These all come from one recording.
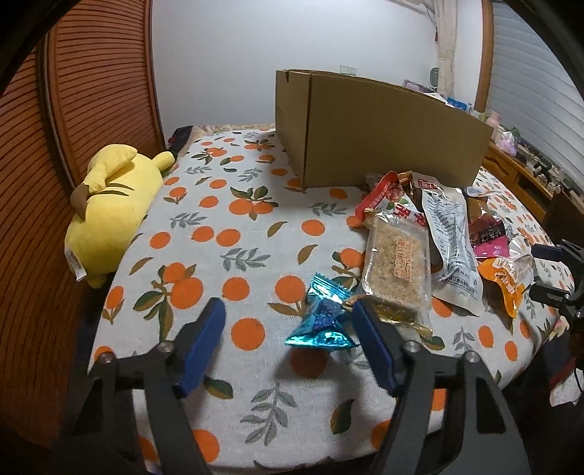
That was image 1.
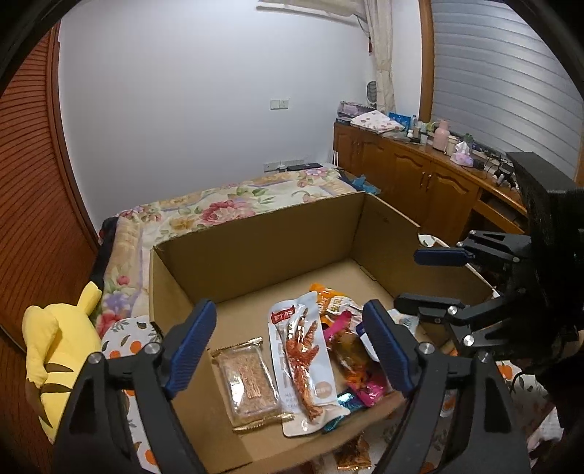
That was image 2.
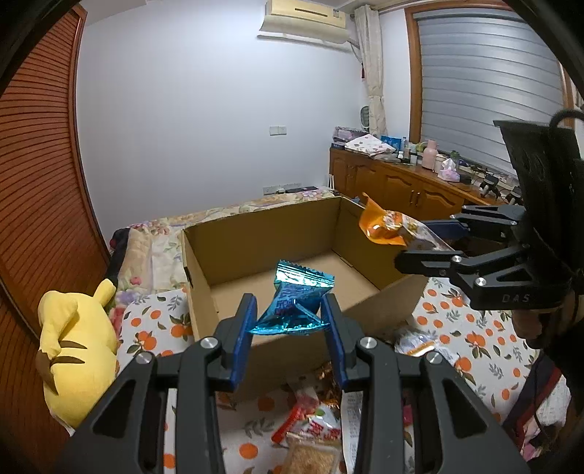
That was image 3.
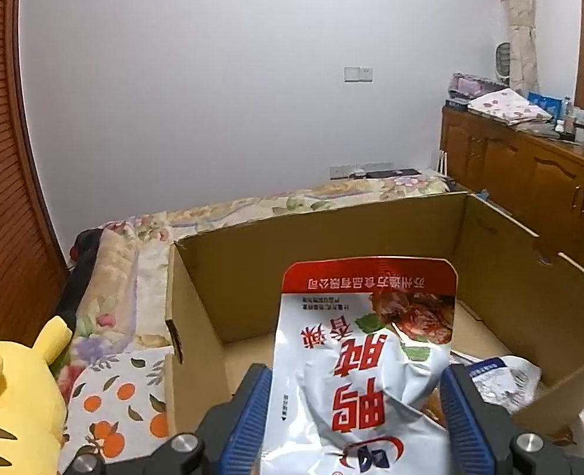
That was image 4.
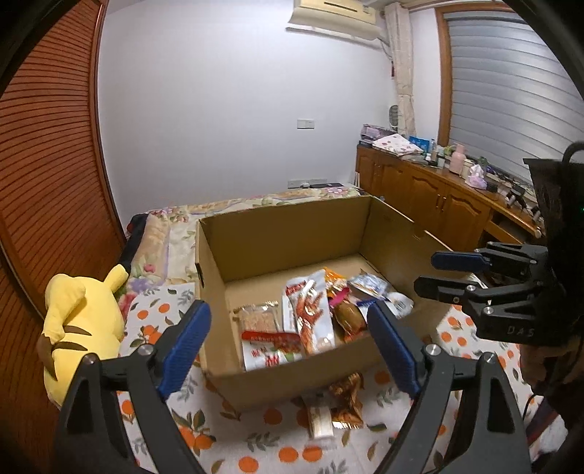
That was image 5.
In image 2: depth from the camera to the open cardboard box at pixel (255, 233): 0.27 m
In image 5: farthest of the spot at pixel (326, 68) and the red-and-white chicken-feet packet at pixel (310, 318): the spot at pixel (326, 68)
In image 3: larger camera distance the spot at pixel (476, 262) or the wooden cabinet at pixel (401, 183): the wooden cabinet at pixel (401, 183)
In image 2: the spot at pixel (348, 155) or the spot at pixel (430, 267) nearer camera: the spot at pixel (430, 267)
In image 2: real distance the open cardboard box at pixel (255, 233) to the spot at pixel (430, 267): 0.23 m
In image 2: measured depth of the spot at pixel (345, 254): 0.38 m
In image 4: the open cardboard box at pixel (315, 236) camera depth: 0.33 m
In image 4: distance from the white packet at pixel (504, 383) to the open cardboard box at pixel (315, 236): 0.21 m
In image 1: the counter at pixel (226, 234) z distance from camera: 0.19 m
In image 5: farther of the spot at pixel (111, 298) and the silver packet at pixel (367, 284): the spot at pixel (111, 298)
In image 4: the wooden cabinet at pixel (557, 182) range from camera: 1.29 m
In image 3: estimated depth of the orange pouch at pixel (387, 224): 0.16 m
